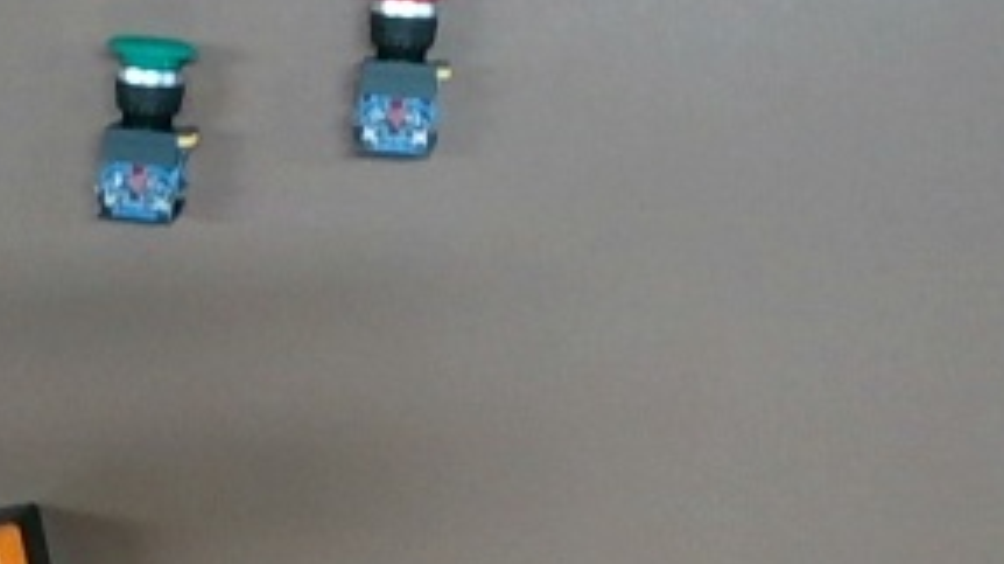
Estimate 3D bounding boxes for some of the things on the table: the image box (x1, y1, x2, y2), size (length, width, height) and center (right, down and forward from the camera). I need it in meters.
small toy figure: [98, 35, 199, 224], [0.077, 0.038, 0.027], [-0.151, -0.066, 0.582] m

